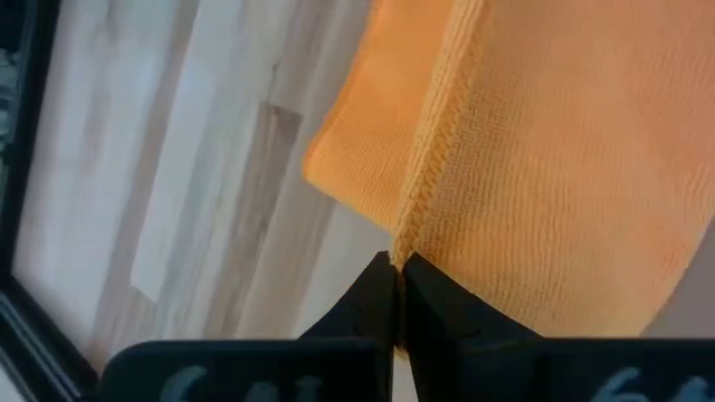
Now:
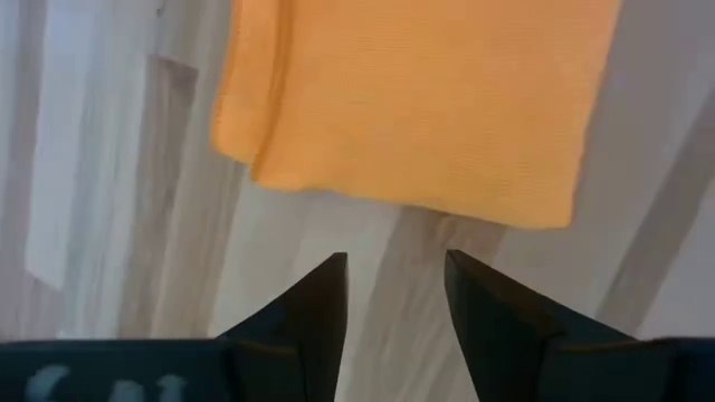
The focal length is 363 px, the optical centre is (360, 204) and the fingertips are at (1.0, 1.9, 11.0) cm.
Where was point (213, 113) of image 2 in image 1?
[308, 151]
